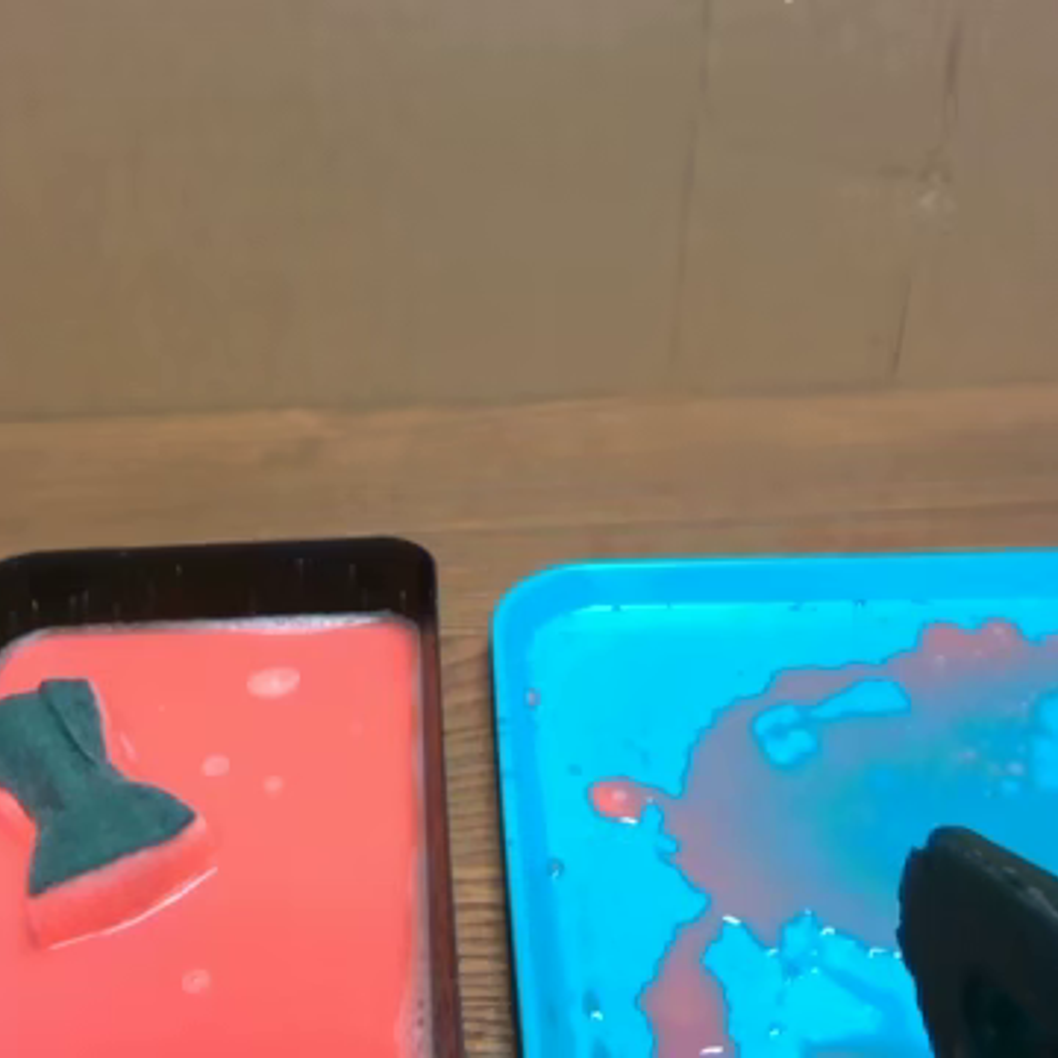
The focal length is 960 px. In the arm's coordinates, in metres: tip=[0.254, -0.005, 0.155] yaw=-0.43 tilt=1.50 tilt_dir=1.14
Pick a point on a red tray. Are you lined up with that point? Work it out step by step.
Red tray: pixel (295, 794)
Going straight down, the gripper lands: below the picture
Error right in the picture: about -0.052 m
Error up in the picture: about 0.170 m
Picture right, in the arm's axes = (cos(yaw), sin(yaw)) = (cos(-0.43), sin(-0.43)) = (0.909, -0.417)
Picture up, in the arm's axes = (-sin(yaw), cos(yaw)) = (0.417, 0.909)
Move = error right * picture right + error up * picture up = -0.052 * (0.909, -0.417) + 0.170 * (0.417, 0.909) = (0.024, 0.176) m
Goal = tip + move = (0.254, -0.005) + (0.024, 0.176) = (0.278, 0.171) m
Distance to move = sqrt(0.024^2 + 0.176^2) = 0.178 m
Lined up (within 0.02 m)? 0.178 >= 0.02, so no
